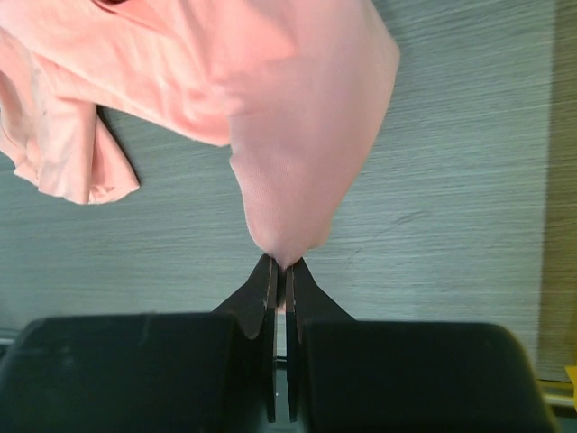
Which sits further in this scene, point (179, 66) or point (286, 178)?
point (179, 66)

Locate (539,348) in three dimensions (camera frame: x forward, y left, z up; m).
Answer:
(0.280, -0.201, -0.106)

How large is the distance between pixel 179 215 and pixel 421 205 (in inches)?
8.51

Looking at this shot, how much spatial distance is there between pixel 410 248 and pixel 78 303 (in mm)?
401

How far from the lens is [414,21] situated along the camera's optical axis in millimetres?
222

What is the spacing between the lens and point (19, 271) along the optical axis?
17.66 inches

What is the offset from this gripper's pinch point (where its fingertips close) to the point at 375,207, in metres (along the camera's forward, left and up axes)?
(0.127, -0.070, 0.024)

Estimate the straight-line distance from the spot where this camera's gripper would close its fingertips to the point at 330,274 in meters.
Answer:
0.170

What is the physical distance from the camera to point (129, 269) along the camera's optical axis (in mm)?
386

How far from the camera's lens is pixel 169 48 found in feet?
0.822

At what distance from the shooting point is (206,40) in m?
0.231

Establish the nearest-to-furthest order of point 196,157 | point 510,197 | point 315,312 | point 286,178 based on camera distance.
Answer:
1. point 315,312
2. point 286,178
3. point 510,197
4. point 196,157

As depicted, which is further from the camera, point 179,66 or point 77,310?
point 77,310

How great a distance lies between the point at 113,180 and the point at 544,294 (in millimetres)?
377

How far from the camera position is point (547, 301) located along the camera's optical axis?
0.866 feet

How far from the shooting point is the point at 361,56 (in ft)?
0.618

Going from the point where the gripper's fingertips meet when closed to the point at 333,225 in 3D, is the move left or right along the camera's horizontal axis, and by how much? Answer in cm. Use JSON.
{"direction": "right", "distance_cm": 3.9}

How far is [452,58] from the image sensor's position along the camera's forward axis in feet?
0.735

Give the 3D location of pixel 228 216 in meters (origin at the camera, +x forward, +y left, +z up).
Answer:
(0.320, 0.055, 0.000)

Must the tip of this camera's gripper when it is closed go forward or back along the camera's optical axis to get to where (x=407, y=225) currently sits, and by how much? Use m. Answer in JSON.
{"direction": "forward", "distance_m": 0.125}

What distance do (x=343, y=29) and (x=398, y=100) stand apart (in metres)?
0.071

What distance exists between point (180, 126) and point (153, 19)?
2.90 inches

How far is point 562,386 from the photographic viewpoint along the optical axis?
0.935 feet

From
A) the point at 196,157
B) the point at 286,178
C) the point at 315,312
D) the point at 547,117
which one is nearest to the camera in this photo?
the point at 315,312

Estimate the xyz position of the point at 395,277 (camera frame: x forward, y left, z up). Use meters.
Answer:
(0.294, -0.088, -0.051)

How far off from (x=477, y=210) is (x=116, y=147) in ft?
1.012

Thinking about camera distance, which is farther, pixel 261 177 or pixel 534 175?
pixel 534 175
